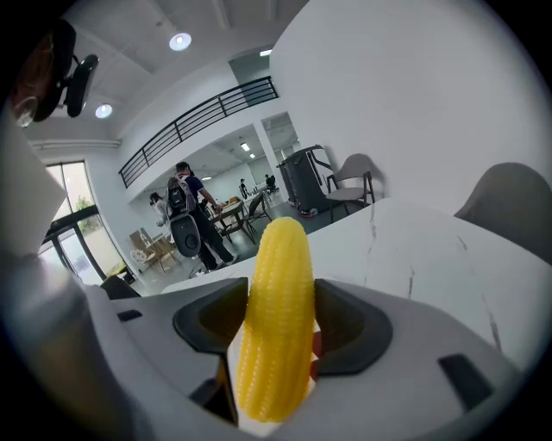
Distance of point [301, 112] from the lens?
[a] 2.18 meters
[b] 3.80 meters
[a] 2.18 meters
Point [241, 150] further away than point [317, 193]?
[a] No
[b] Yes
[b] Yes
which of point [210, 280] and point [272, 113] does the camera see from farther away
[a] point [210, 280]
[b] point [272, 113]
[b] point [272, 113]
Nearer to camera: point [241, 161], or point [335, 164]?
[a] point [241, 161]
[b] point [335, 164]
[b] point [335, 164]
